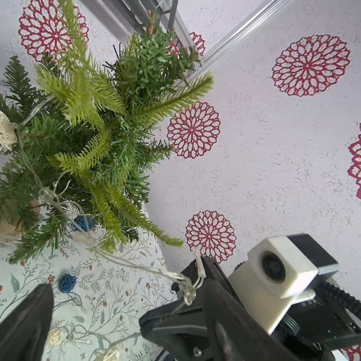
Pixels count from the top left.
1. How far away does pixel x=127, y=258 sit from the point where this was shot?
0.545 m
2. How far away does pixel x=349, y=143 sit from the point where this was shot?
0.652 m
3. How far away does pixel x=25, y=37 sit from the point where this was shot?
0.413 m
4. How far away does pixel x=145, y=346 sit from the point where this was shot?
0.478 m
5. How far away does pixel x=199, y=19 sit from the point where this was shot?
0.633 m
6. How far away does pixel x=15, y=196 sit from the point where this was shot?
0.172 m
